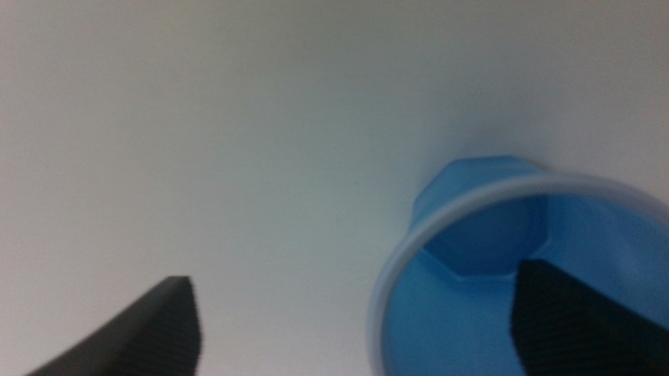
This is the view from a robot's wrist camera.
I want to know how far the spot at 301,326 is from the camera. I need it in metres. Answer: 0.190 m
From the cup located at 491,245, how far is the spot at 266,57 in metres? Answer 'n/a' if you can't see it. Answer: 0.103 m
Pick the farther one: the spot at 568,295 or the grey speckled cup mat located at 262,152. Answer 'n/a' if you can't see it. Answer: n/a
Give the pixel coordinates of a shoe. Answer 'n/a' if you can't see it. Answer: n/a
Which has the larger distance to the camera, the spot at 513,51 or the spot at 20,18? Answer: the spot at 20,18
